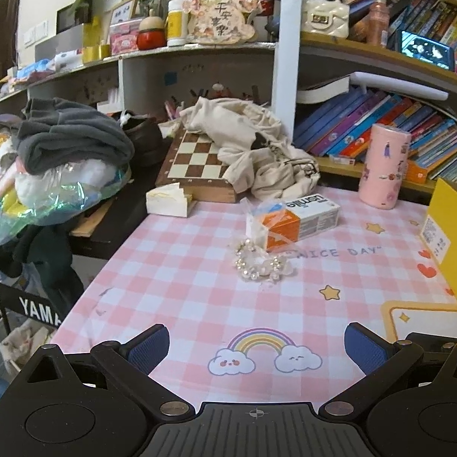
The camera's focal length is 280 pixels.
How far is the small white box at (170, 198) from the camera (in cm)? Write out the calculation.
True span ≈ 5.6 cm
Opposite edges: (169, 216), (172, 183)
Span in pixels = √((172 − 169)² + (216 − 183)²) = 33 px
Depth = focal length × true span ÷ span in pixels = 280 × 5.6 ÷ 33 = 47.5 cm
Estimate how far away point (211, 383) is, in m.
0.233
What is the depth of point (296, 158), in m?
0.531
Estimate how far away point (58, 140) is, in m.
0.319
